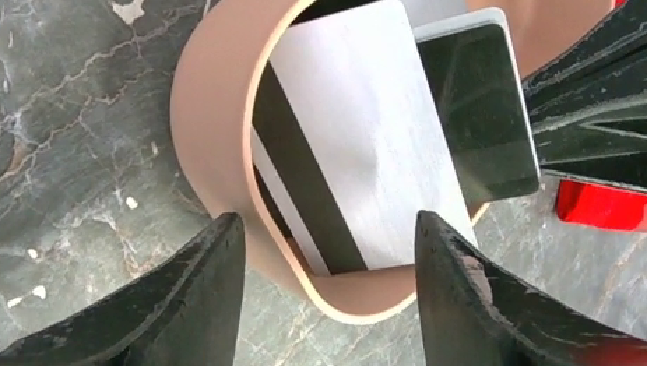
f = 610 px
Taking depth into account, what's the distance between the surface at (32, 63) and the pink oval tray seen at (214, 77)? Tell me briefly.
~0.043m
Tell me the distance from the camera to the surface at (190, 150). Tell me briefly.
Approximately 0.155m.
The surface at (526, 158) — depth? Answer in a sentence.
It's about 0.156m away.
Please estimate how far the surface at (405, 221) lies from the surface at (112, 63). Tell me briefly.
About 0.090m apart.
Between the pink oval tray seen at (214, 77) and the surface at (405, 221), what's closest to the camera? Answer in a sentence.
The pink oval tray seen at (214, 77) is in front.
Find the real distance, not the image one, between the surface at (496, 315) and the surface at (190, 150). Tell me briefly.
Best guess: 0.096m.
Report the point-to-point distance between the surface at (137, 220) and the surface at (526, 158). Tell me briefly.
Somewhere around 0.106m.
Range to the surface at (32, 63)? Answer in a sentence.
The surface at (32, 63) sits about 0.141m away.
